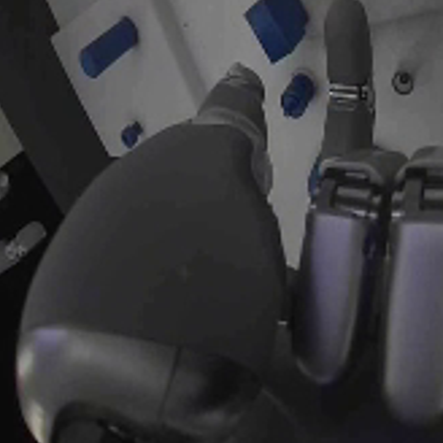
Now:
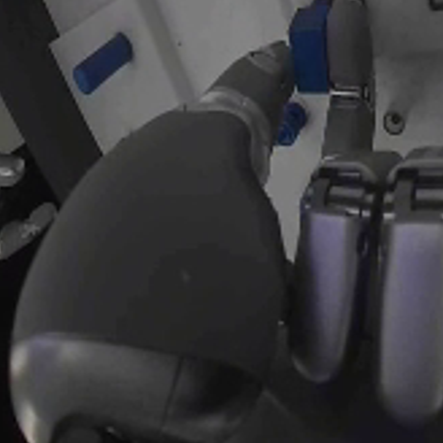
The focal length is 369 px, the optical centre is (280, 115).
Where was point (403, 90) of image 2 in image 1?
[411, 51]
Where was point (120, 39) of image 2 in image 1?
[125, 23]
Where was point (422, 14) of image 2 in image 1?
out of view
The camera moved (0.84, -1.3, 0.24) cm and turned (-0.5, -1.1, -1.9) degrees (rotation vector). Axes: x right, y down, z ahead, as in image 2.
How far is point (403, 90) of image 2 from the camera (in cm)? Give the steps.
Same point in image 1: (411, 51)
Lens distortion: too large to triangulate
Depth by eye ~ 15.2 cm
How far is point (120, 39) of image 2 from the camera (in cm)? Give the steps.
Same point in image 1: (125, 23)
Lens distortion: too large to triangulate
Depth by eye ~ 20.9 cm
